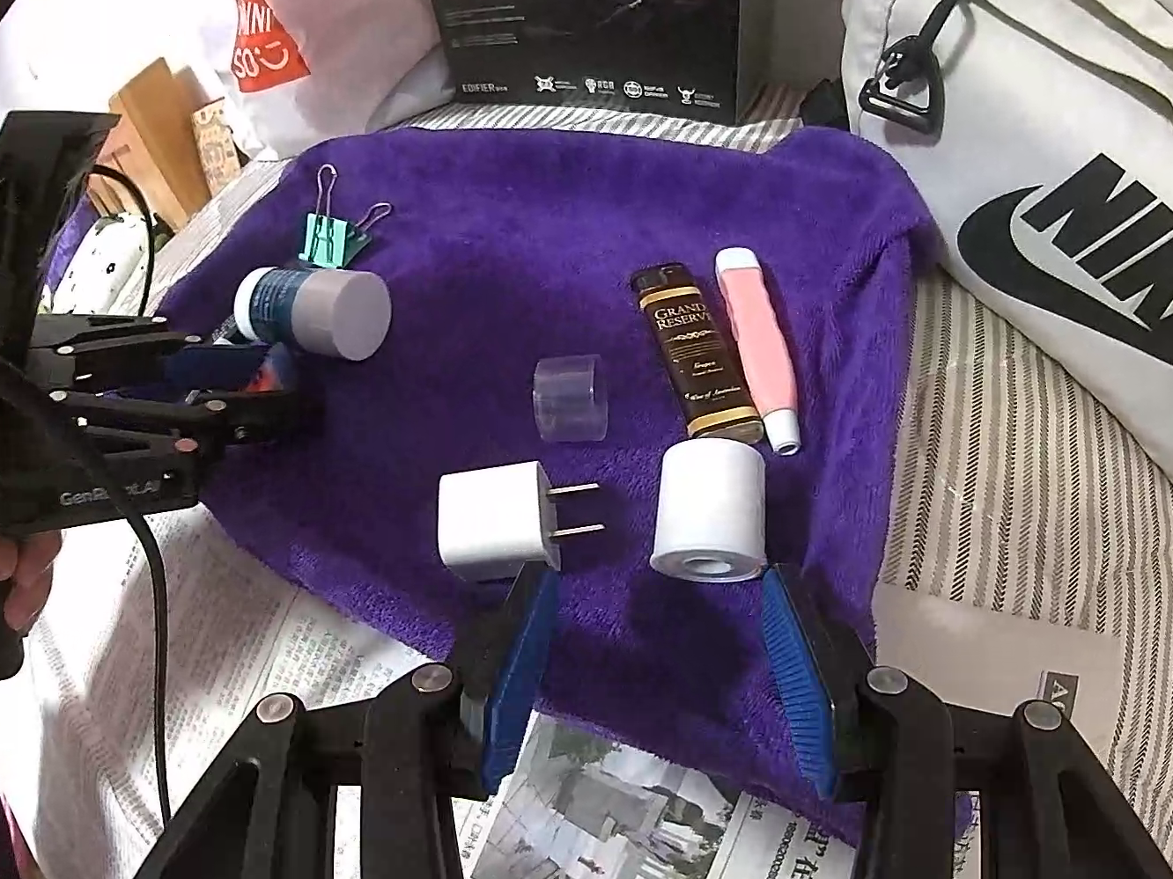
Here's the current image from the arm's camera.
Between the white plug adapter and the brown lighter, the more distant from the lens is the brown lighter.
To fit around the white cylinder cap, the fingers should spread 2.7cm.
Measured along its longest side, the white cylinder cap is about 3.9cm.
Of the white cylinder cap and the pink tube, the one with the larger depth is the pink tube.
